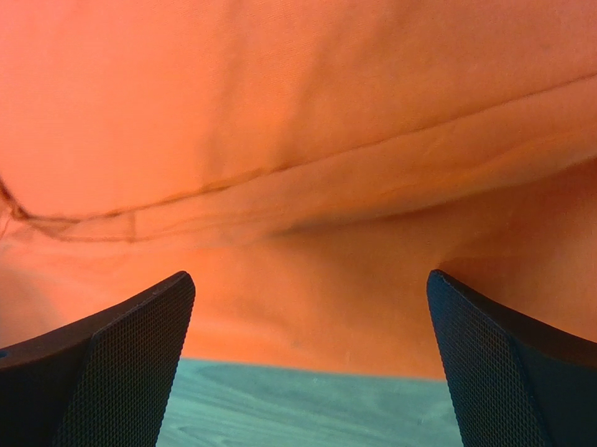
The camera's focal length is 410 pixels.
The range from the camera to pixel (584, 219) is 0.12 metres.
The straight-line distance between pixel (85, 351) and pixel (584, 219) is 0.14 metres.
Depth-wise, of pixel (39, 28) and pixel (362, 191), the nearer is pixel (362, 191).
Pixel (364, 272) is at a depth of 0.17 metres.
